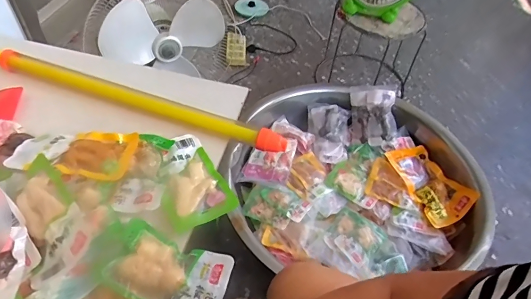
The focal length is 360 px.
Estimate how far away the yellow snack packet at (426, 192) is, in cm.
93.8
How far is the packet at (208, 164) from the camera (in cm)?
45.9
